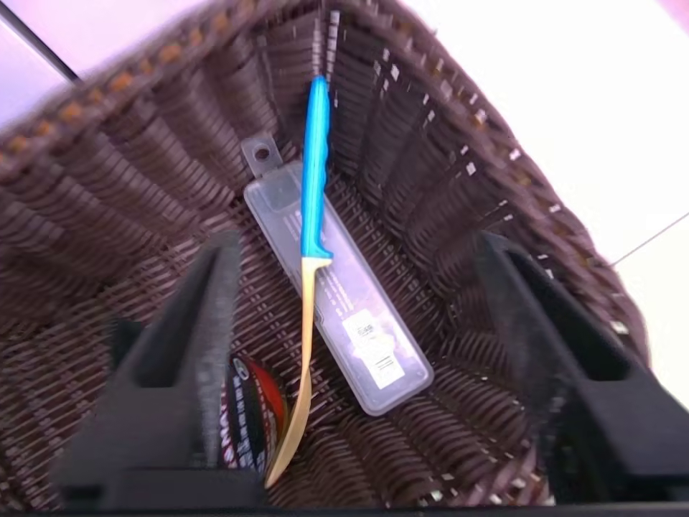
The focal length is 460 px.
### Can you tell how far the dark basket at 44,237 is from the camera (inches)? Use a full sentence.
In camera coordinates, the dark basket at 44,237 has a depth of 7.6 inches.

### How far does point 77,495 lie from the point of view of this shot (inches)? Use a full sentence.
The depth at point 77,495 is 2.6 inches.

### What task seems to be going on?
Picking items from or placing them in a basket

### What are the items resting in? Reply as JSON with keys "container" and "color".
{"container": "woven basket", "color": "dark brown"}

### Tell me how far into the scene point 52,400 sits, measured from the camera. Give it in inches. Use a full sentence.
Point 52,400 has a depth from the camera of 9.1 inches.

### Find the distance between the blue-handled knife at 316,179 and the camera. Give it in inches. Use a full sentence.
Along the camera's viewing axis, the blue-handled knife at 316,179 is 7.8 inches out.

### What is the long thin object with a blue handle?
A knife

